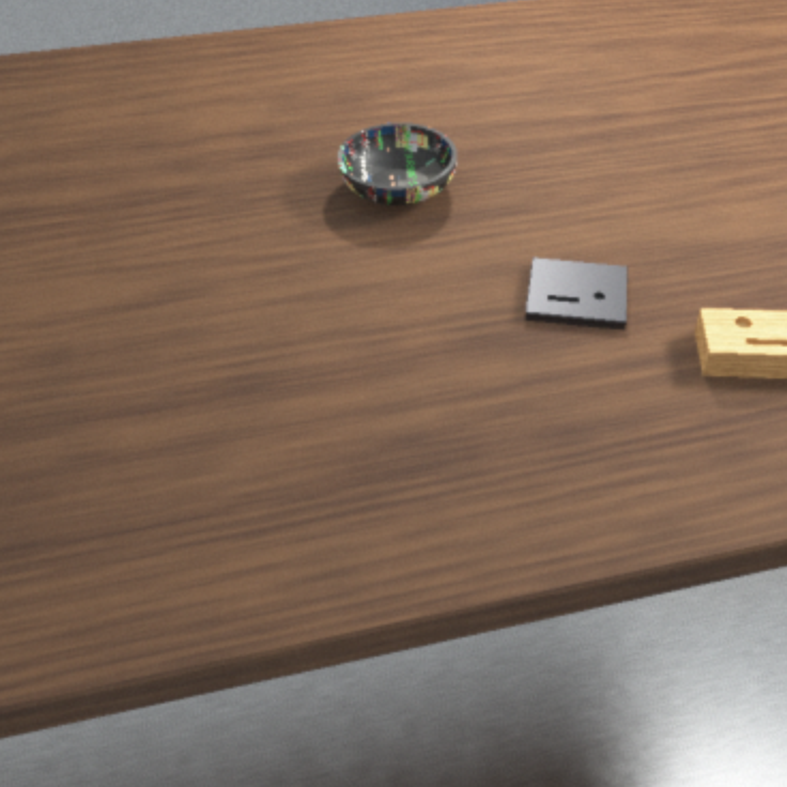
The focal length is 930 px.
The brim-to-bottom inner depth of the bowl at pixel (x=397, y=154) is 0.03 m.
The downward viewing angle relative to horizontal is 48 degrees.
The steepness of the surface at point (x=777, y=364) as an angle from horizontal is 88 degrees.
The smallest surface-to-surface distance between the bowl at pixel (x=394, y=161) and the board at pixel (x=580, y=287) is 0.10 m.
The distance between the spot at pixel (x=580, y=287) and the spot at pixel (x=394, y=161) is 0.22 m.
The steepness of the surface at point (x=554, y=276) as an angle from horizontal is 0 degrees.
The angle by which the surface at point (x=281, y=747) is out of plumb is 90 degrees.
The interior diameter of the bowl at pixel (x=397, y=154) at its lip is 0.09 m.
